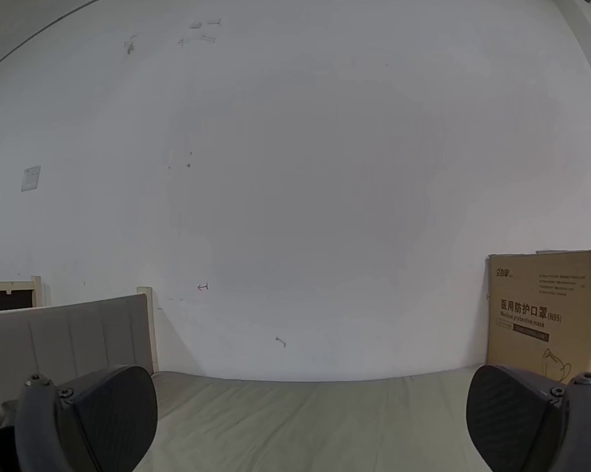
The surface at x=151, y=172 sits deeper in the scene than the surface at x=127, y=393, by 1.156 metres.
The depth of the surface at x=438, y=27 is 1.158 metres.
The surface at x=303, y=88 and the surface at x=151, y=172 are 0.822 metres apart.
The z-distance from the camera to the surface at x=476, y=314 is 1.038 metres.
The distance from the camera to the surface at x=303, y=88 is 1.192 metres.
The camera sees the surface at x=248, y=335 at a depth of 1.121 metres.
